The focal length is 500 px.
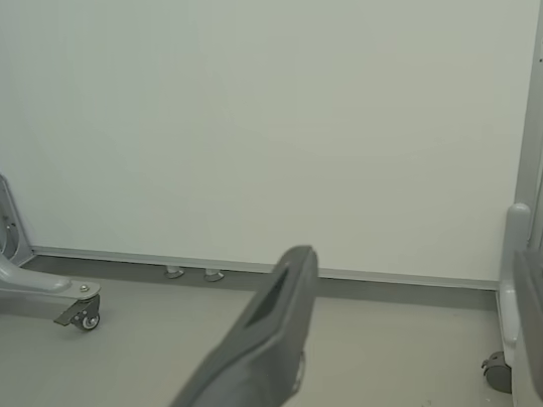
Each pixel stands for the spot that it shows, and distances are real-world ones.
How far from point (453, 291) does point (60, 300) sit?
726mm

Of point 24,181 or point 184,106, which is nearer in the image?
point 184,106

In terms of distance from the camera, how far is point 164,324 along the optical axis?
3.184 ft

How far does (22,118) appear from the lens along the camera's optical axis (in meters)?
1.004

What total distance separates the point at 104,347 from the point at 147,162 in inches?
12.97

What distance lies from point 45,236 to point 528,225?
0.931 meters

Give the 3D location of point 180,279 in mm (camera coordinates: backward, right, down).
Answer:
(-1101, -183, 161)

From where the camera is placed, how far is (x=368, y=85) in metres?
0.769

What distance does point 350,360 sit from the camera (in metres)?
0.808

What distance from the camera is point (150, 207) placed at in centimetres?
100.0

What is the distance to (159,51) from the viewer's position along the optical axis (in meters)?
0.864

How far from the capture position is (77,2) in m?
0.875

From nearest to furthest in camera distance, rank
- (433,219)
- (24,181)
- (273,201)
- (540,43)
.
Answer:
(540,43)
(433,219)
(273,201)
(24,181)

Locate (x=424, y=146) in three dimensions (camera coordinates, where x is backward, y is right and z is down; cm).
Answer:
(-77.5, 24.4, -9.3)

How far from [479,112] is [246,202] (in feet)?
1.438

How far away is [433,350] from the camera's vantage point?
79.7 centimetres

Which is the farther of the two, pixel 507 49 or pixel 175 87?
pixel 175 87

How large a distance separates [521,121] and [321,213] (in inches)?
14.72

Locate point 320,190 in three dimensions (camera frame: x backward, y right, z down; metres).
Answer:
(-0.871, 0.086, -0.021)

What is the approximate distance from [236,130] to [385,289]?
0.418m

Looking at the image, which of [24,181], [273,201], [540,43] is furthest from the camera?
[24,181]

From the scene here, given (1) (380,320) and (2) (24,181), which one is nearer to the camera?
(1) (380,320)

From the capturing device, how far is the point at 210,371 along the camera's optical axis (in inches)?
3.24
